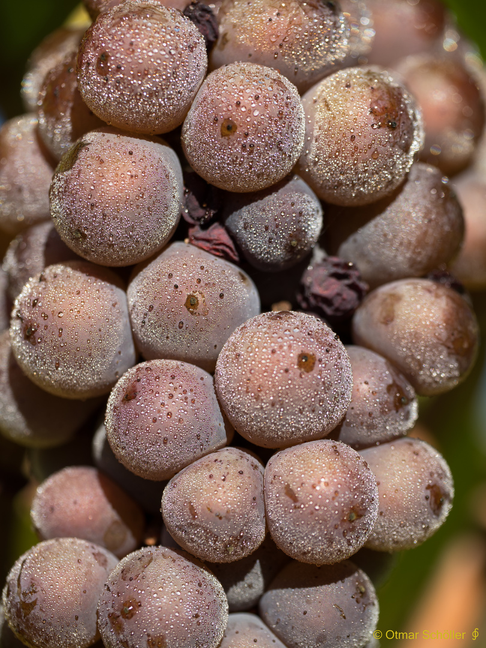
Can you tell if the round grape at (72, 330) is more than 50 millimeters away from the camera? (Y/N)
Y.

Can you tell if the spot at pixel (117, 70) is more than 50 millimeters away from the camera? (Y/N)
Y.

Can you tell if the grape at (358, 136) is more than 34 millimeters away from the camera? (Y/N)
Y.

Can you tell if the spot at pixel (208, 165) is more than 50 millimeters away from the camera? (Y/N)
Y.

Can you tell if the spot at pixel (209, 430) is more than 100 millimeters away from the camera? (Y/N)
N.

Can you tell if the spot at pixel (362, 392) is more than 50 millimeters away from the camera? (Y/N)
Y.

